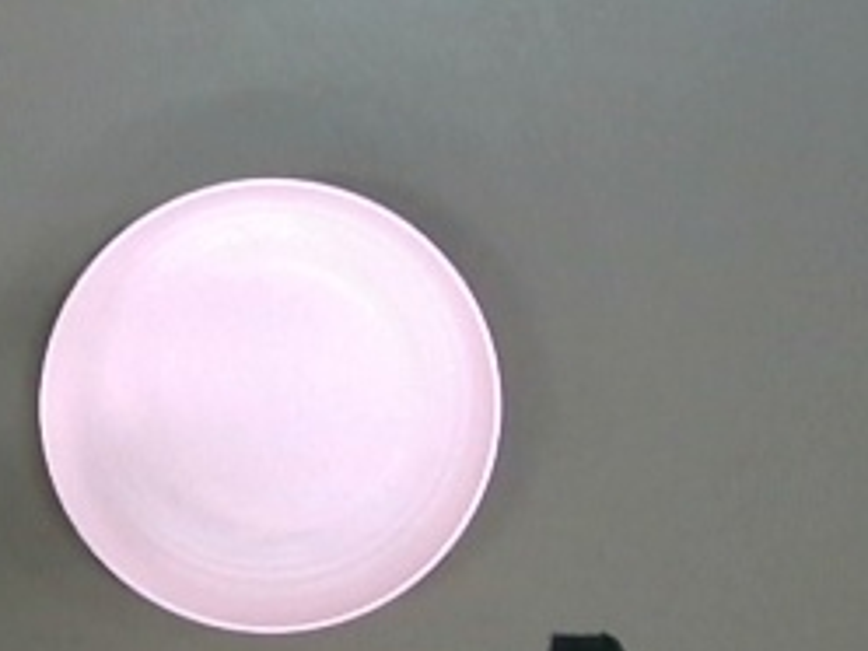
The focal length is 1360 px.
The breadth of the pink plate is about 7.7in.
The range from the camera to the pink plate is 23.4in.
